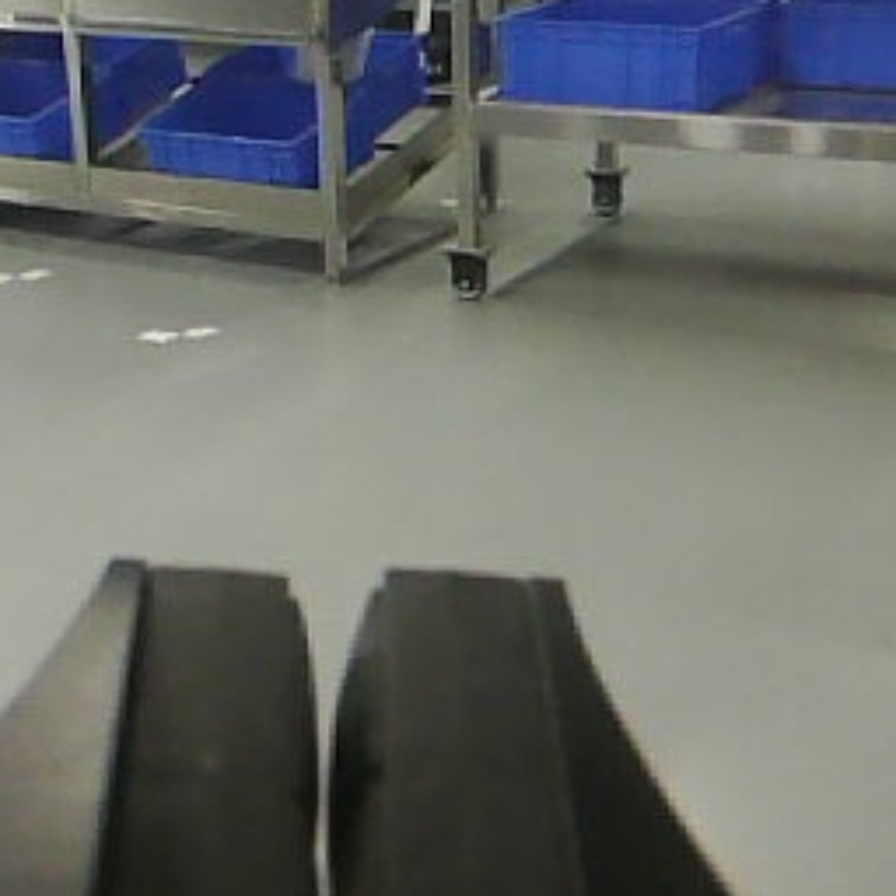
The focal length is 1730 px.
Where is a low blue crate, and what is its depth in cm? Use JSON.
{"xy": [624, 43], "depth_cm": 289.8}
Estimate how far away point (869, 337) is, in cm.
279.6
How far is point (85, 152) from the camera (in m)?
3.475
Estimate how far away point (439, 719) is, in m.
0.093
